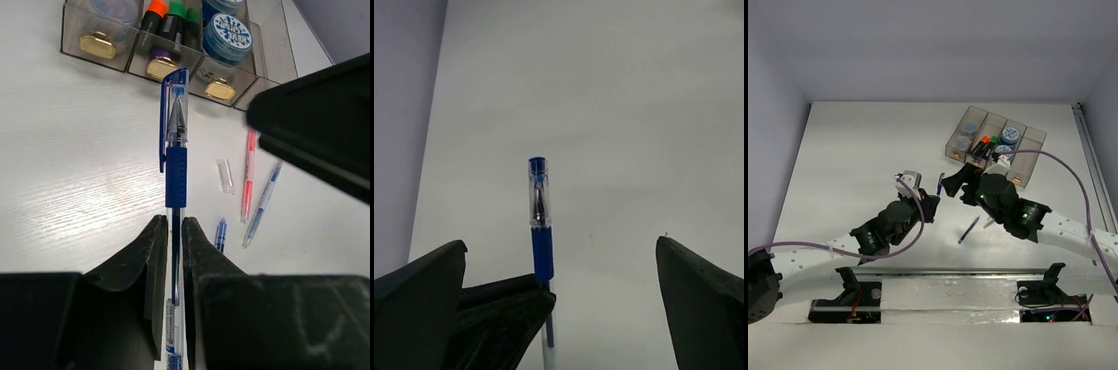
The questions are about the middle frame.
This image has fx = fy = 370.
point <635, 294>–the blue pen @ <541, 241> distance (inches)	7.4
the blue pen @ <541, 241> observed depth (inches)	7.4
viewer distance to point <635, 294> (inches)	13.4
lens-to-point <542, 256> distance (inches)	7.5
point <524, 237> range from camera (inches)	18.3
camera range to point <448, 65> (inches)	27.4
estimated 3D distance, point <675, 25> to point <546, 184> (inches)	10.4
farther object (point <675, 25> | point <546, 184>)	point <675, 25>
